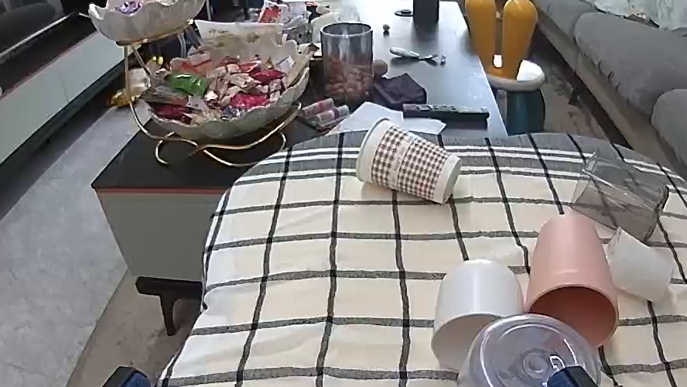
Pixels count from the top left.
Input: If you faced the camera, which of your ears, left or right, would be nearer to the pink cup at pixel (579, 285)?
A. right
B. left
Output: B.
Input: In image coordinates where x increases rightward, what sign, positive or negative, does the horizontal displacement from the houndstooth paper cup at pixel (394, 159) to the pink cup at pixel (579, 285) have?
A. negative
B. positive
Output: B.
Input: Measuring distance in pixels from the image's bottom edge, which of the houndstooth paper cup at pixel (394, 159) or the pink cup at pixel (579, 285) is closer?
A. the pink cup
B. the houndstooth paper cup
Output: A.
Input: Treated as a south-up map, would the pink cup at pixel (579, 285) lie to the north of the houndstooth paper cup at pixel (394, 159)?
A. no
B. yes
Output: B.
